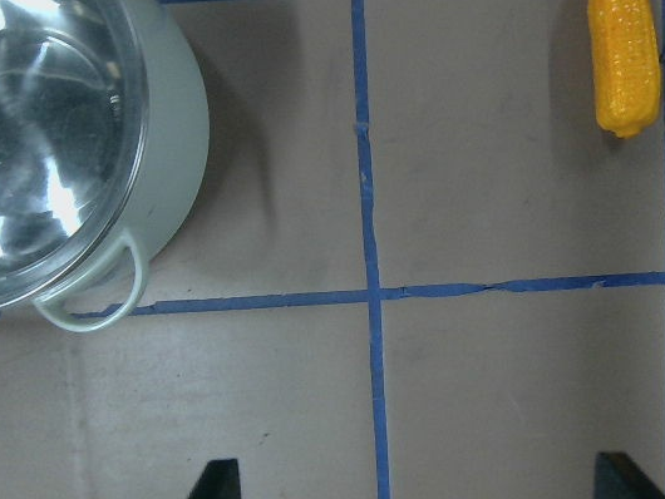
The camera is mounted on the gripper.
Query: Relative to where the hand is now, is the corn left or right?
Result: right
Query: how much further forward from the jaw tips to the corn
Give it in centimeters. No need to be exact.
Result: 26 cm
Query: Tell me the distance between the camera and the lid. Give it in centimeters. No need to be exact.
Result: 40 cm
